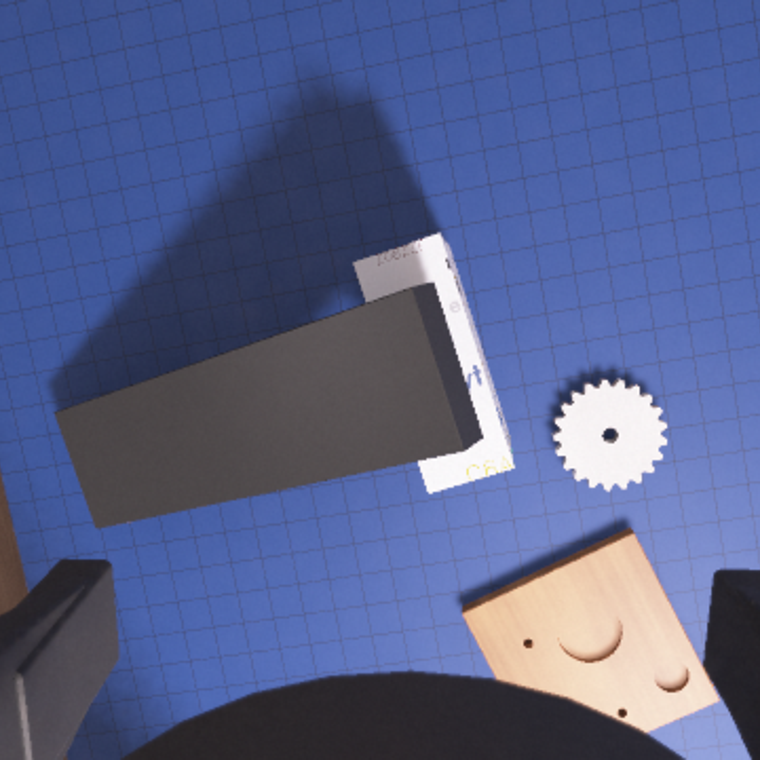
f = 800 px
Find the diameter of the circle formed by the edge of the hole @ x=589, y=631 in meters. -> Approx. 0.028 m.
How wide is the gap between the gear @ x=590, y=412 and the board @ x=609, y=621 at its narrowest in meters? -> Approx. 0.020 m.
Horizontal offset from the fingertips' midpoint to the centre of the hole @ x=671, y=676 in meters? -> Approx. 0.146 m.
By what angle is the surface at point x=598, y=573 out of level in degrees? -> Approx. 0 deg.
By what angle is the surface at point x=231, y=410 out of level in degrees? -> Approx. 25 deg.
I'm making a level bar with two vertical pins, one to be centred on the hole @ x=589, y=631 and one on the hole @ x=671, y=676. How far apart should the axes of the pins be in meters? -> Approx. 0.041 m.
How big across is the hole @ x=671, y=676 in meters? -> Approx. 0.015 m.
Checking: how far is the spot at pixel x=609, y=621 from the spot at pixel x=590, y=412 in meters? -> Approx. 0.094 m.
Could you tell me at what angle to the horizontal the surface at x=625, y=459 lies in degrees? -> Approx. 0 deg.
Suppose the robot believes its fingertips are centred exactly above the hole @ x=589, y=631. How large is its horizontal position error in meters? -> Approx. 0.110 m.
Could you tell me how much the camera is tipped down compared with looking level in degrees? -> Approx. 80 deg.
